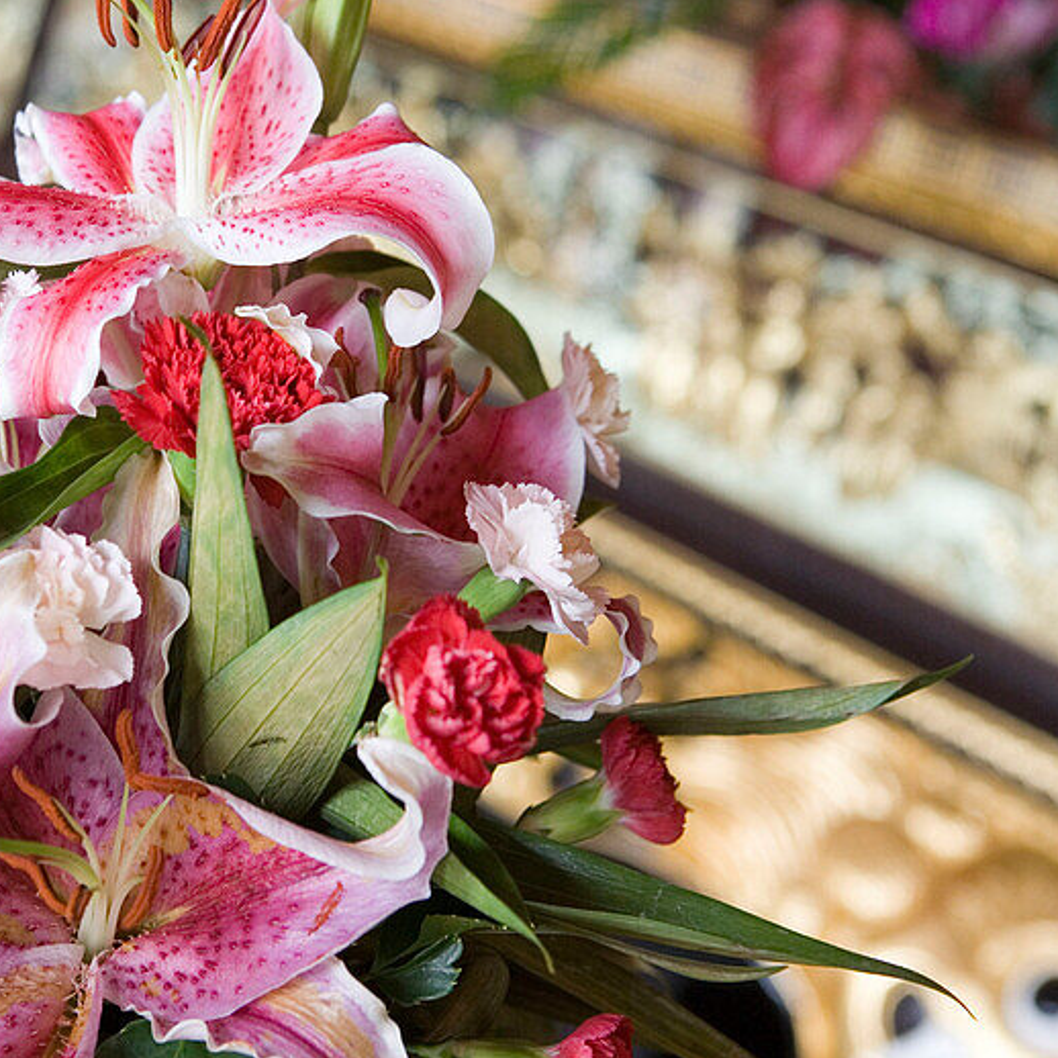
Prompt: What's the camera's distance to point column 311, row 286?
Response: Around 29.3 inches.

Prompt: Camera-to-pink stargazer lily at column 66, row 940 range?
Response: Around 27.1 inches.

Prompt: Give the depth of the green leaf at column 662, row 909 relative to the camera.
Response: Around 27.6 inches.

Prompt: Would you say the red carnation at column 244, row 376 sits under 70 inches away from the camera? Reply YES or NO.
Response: YES.

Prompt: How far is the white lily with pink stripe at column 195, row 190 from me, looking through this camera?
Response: Around 28.0 inches.

